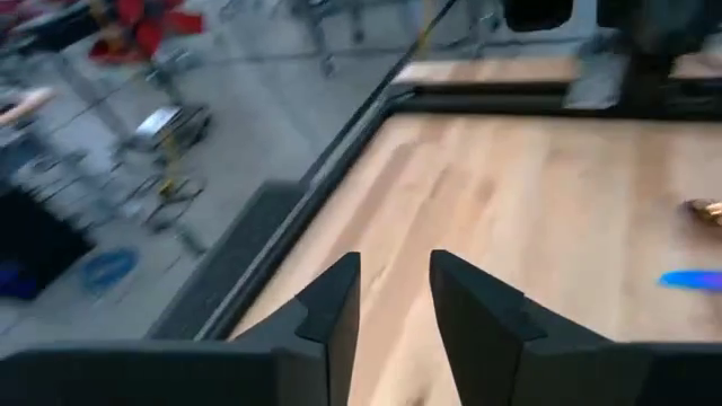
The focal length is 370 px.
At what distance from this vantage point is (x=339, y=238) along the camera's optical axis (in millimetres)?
477

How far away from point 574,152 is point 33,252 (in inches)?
100.75

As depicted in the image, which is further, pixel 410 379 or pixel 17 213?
pixel 17 213

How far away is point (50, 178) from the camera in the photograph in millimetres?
2423

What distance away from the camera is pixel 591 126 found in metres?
0.48

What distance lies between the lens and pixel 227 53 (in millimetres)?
4229

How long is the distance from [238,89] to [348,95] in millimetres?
1320

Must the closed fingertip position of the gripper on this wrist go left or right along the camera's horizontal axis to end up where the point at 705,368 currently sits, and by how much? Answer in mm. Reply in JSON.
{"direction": "right", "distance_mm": 22}

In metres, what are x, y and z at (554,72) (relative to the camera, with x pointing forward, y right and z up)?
(0.582, 0.305, 0.216)

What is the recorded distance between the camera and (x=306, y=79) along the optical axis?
3.00m

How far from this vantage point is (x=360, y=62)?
292.0cm

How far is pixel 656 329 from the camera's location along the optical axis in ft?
0.97

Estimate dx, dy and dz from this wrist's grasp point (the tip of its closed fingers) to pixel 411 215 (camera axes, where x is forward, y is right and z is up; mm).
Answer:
(357, 50, 8)

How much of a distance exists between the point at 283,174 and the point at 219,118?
48.79 inches

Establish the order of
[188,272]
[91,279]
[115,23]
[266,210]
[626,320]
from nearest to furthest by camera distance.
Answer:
[626,320] < [266,210] < [188,272] < [91,279] < [115,23]

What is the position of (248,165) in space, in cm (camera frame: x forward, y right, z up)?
(229.2, -72.6, 26.3)

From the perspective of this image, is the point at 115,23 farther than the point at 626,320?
Yes

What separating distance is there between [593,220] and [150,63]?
3171 millimetres

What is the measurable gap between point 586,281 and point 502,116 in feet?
0.99

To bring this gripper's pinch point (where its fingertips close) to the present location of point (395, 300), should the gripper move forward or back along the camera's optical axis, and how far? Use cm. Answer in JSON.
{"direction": "forward", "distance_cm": 27.7}

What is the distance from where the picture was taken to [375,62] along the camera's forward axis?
9.270 feet

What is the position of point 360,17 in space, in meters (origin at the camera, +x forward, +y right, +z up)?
(3.728, -0.040, 1.947)

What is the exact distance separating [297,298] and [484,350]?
38 mm

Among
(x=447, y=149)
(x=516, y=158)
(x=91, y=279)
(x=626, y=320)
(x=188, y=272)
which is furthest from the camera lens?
(x=91, y=279)

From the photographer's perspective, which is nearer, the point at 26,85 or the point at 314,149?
the point at 314,149

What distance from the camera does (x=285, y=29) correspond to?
13.555 feet

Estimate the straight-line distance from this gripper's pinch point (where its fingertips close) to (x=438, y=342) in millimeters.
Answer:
262
